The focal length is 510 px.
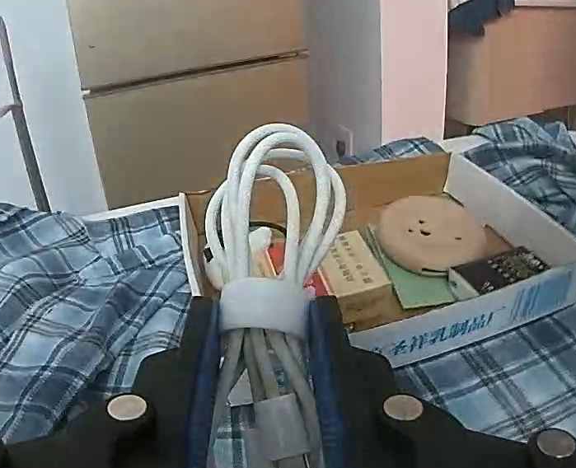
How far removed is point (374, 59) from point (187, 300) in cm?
117.4

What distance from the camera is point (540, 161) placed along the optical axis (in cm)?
42.9

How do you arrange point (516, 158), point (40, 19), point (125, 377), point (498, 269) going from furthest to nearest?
point (40, 19)
point (516, 158)
point (498, 269)
point (125, 377)

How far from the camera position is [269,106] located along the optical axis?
1158mm

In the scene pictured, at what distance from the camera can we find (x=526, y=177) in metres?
0.442

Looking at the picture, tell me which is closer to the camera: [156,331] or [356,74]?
[156,331]

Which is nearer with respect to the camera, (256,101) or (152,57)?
(152,57)

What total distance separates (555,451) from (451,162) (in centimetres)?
39.5

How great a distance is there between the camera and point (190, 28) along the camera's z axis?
1.007 m

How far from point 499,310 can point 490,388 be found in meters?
0.047

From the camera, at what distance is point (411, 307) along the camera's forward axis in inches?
12.55

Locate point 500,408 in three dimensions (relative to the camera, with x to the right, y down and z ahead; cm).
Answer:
(11.5, 9.6, 24.6)

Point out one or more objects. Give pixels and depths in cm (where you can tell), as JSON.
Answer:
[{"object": "blue plaid cloth", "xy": [17, 283], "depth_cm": 31.4}, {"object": "open cardboard box", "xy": [528, 283], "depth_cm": 27.5}, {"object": "round wooden disc", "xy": [429, 238], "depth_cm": 34.9}, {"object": "coiled white cable", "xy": [265, 306]}]

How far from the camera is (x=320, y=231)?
0.462 ft

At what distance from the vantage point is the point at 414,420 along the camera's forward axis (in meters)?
0.079

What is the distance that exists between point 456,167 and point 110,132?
831 mm

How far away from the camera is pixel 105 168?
1.079m

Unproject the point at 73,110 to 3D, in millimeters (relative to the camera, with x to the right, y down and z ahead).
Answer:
(-676, -379, 1463)
